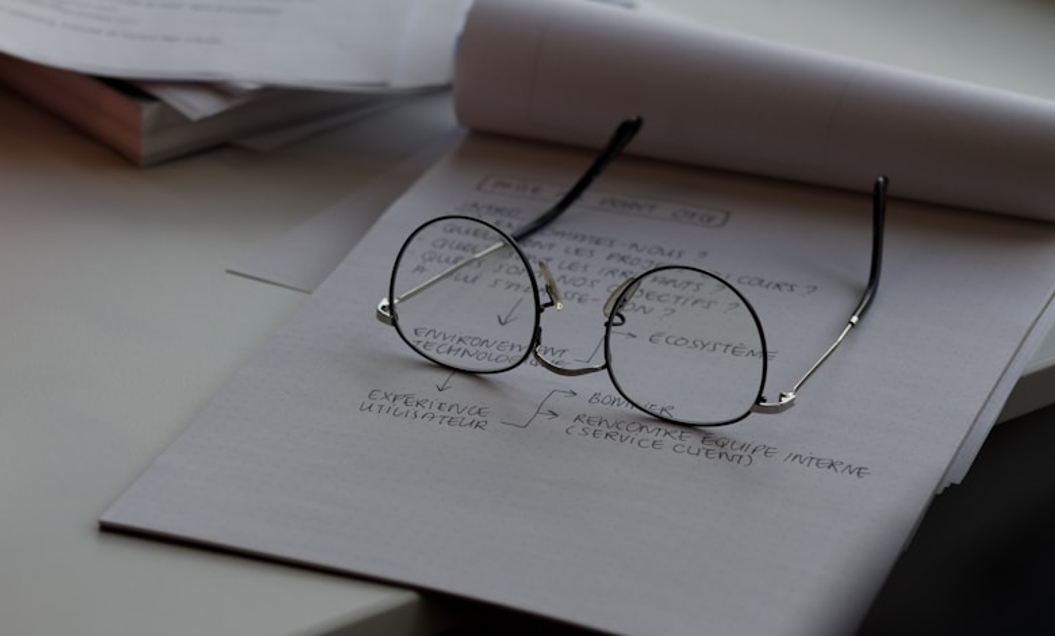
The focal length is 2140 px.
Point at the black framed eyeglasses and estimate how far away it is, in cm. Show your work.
Position in the image: (674, 325)
Edge pixels: (390, 284), (832, 349)
Size in pixels = √((832 - 390)² + (349 - 284)²) = 447 px
Real size ≈ 13.7 cm
Depth = focal length · real size / size in pixels = 2140 · 13.7 / 447 = 65.6 cm
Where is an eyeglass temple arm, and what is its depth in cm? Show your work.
Position in the image: (538, 222)
Edge pixels: (379, 320), (641, 122)
Size in pixels = √((641 - 379)² + (320 - 122)²) = 328 px
Real size ≈ 11.5 cm
Depth = focal length · real size / size in pixels = 2140 · 11.5 / 328 = 75.0 cm
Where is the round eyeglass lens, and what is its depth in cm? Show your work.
Position in the image: (686, 348)
Edge pixels: (624, 291), (751, 405)
Size in pixels = √((751 - 624)² + (405 - 291)²) = 171 px
Real size ≈ 5.1 cm
Depth = focal length · real size / size in pixels = 2140 · 5.1 / 171 = 63.8 cm
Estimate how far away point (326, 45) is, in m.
0.78
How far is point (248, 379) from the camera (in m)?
0.63
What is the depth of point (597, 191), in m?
0.74
